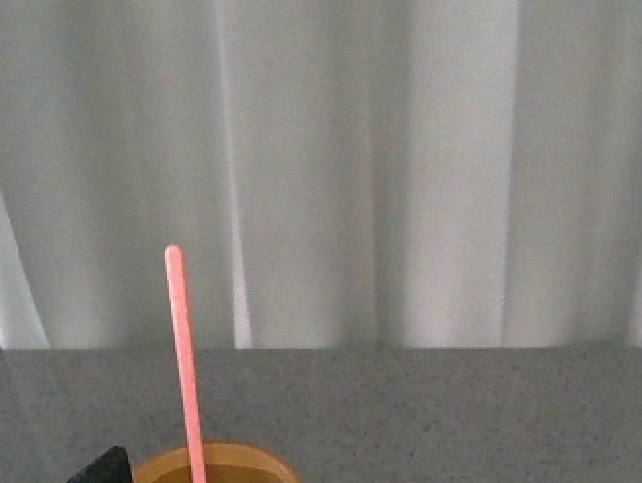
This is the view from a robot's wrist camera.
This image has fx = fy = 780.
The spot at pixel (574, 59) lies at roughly 21 inches from the camera.
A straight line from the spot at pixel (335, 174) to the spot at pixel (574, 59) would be 8 inches long.
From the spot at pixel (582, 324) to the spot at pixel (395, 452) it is 9 inches.
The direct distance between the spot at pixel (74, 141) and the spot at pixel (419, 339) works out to 12 inches.
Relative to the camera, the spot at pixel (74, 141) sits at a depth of 23 inches.
